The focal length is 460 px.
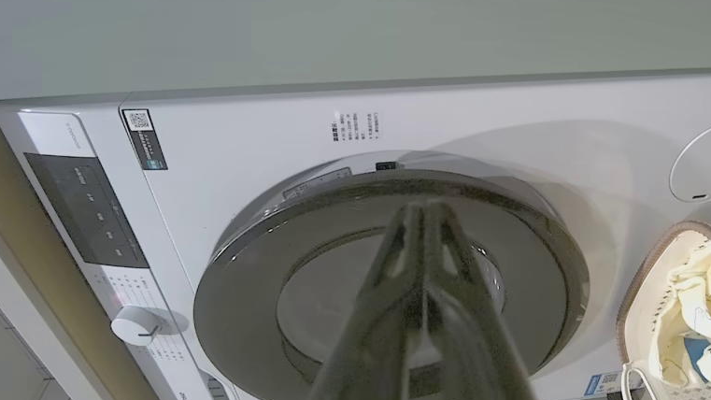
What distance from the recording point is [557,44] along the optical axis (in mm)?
376

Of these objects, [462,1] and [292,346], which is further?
[292,346]

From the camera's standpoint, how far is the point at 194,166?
46.9 cm

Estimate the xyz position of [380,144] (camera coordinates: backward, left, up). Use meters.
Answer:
(-0.440, -0.024, 0.054)

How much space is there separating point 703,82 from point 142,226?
0.601m

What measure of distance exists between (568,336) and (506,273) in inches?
6.16

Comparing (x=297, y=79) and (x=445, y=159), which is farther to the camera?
(x=445, y=159)

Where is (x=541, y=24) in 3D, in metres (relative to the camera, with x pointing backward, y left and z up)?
(-0.366, -0.159, 0.151)

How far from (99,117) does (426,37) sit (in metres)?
0.305

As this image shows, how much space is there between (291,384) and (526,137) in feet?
1.509

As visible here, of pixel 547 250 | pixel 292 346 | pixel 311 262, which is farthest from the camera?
pixel 292 346

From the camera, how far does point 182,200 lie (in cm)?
50.0

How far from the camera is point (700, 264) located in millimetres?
477

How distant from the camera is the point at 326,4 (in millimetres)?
361

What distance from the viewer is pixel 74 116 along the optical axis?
0.449 meters

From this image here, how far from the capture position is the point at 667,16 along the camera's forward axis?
358 millimetres

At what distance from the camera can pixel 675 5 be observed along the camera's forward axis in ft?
1.153

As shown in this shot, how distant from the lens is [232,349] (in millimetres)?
609

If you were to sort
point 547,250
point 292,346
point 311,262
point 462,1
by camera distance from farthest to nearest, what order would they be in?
point 292,346
point 311,262
point 547,250
point 462,1

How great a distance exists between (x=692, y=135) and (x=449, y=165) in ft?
0.870

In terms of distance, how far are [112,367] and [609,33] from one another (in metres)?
0.729

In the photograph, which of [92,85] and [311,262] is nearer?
[92,85]

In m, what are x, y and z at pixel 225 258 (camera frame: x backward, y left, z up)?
(-0.485, 0.127, -0.056)
